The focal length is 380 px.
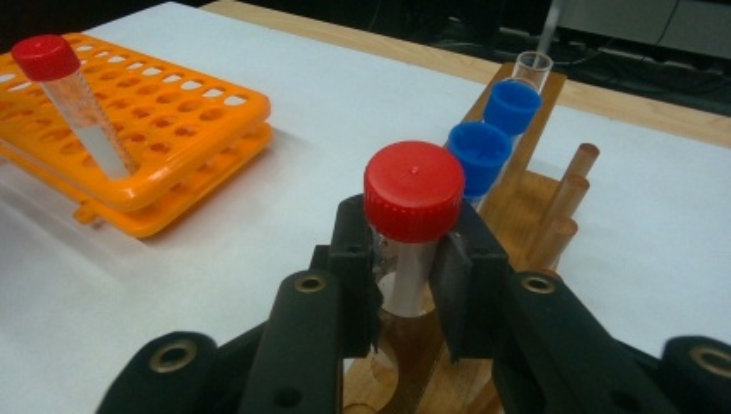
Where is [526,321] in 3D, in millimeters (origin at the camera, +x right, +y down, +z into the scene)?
(27, 19, 61)

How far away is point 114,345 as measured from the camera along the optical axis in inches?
7.40

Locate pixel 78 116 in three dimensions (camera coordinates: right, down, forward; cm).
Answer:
(-13.4, -4.2, 17.4)

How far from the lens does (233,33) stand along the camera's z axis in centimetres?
46.5

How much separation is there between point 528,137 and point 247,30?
427 millimetres

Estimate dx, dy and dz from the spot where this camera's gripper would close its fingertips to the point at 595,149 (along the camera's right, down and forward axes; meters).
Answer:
(0.103, -0.034, 0.068)

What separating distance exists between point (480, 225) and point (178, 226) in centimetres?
21.6

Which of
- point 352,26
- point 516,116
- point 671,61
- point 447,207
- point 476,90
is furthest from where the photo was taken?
point 671,61

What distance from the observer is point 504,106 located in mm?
116

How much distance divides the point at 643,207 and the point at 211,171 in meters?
0.291

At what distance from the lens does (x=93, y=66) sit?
11.92 inches

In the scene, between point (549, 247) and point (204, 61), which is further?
point (204, 61)

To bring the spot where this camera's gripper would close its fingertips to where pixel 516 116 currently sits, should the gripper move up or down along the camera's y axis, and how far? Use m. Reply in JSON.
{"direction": "up", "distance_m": 0.035}

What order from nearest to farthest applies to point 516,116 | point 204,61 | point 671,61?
point 516,116
point 204,61
point 671,61

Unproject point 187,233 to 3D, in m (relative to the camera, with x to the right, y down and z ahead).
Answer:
(-0.114, 0.018, 0.240)

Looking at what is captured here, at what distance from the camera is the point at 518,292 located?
2.66 inches

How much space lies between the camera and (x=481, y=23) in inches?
63.72

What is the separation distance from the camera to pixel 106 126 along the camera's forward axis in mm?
184

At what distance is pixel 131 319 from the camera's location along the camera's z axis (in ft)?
0.649

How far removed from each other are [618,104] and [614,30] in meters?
1.295

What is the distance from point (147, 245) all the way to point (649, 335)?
0.286 m

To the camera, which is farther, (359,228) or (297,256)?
(297,256)

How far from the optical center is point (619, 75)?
164.0cm

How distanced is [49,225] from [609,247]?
0.358 metres

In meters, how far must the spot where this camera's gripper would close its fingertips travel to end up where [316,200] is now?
0.153

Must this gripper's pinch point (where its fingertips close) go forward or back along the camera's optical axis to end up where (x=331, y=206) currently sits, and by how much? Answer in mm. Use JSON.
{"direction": "forward", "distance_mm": 143}

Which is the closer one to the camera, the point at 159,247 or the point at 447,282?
the point at 447,282
